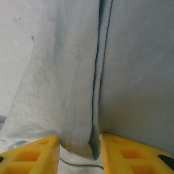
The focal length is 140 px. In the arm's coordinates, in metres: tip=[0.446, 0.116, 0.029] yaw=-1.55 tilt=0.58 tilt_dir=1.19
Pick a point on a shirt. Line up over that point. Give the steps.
Shirt: pixel (78, 108)
Going straight down, the gripper lands at: (79, 140)
Gap right in the image ≈ -0.003 m
Gap up in the image ≈ 0.021 m
Image right, in the arm's axes = (cos(yaw), sin(yaw)) = (cos(-1.55), sin(-1.55)) = (0.021, -1.000)
Image up, in the arm's axes = (-sin(yaw), cos(yaw)) = (1.000, 0.021)
Move = gap right * image right + gap up * image up = -0.003 * (0.021, -1.000) + 0.021 * (1.000, 0.021) = (0.021, 0.003) m
Target = tip + move = (0.446, 0.116) + (0.021, 0.003) = (0.467, 0.119) m
Length of the move = sqrt(0.021^2 + 0.003^2) = 0.021 m
Already lined up (within 0.02 m)? 0.021 >= 0.02, so no
